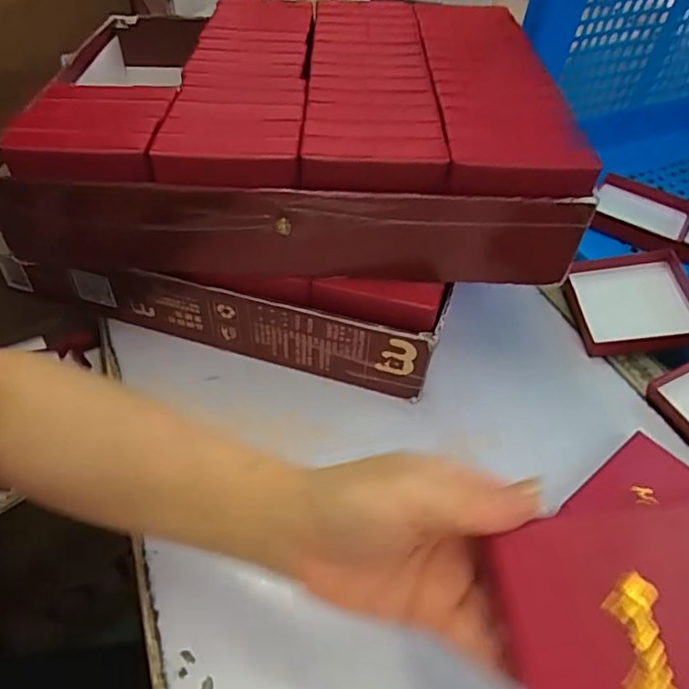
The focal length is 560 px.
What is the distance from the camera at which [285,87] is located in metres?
0.394

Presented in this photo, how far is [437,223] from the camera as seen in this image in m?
0.364

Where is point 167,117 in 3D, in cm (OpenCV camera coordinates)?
(-11.7, -14.9, 35.3)

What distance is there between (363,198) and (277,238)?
66 millimetres

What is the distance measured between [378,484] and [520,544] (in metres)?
0.056

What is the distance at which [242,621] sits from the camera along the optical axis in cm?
34.3

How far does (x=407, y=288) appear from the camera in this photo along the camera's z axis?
1.313ft

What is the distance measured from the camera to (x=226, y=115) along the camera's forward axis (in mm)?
370

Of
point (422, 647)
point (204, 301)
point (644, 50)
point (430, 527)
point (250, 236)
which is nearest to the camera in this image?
point (430, 527)

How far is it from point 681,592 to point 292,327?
0.280 metres

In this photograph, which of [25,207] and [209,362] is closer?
[25,207]

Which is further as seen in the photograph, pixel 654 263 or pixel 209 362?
pixel 654 263

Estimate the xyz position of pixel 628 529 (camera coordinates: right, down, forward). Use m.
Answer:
(0.104, 0.067, 0.222)

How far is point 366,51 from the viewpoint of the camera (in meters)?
0.434

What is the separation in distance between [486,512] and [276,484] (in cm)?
8.9

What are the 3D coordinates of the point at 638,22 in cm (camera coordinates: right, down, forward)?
(29.8, -32.8, 57.3)

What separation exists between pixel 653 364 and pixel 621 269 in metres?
0.091

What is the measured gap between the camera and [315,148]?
1.115ft

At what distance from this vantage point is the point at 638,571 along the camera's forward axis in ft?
0.721

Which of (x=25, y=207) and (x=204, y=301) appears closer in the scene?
(x=25, y=207)

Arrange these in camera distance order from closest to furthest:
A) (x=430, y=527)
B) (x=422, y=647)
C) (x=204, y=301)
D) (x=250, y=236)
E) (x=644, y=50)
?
(x=430, y=527) → (x=422, y=647) → (x=250, y=236) → (x=204, y=301) → (x=644, y=50)

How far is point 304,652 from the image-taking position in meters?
0.331

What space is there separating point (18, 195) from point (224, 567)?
27.4 cm
